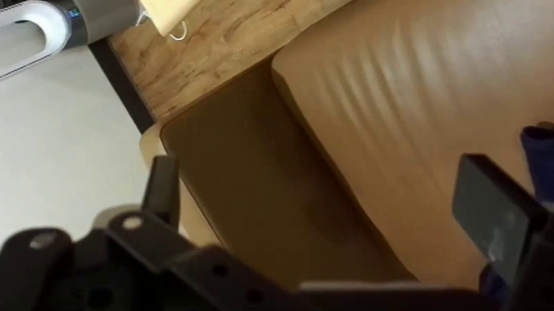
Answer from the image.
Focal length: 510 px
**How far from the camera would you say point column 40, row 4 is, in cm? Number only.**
169.0

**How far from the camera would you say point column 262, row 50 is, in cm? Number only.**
158.1

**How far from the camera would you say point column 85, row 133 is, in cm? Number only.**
214.0

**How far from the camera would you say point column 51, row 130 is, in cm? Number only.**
207.1

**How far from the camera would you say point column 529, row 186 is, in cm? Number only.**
61.7

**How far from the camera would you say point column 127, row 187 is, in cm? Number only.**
216.7

